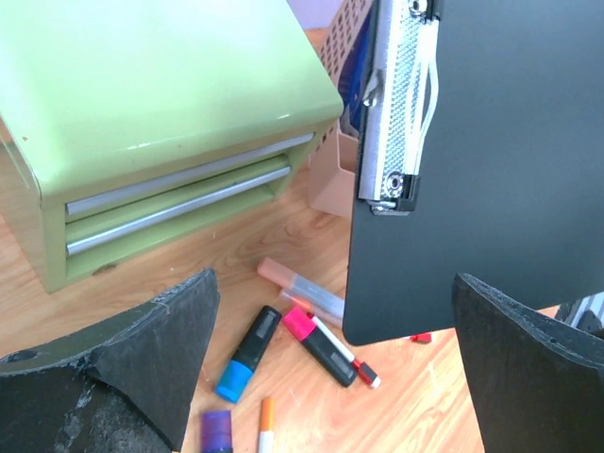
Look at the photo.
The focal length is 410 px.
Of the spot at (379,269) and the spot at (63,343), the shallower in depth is the spot at (63,343).
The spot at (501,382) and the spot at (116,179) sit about 26.6cm from each other.
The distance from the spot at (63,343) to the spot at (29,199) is 23.4cm.
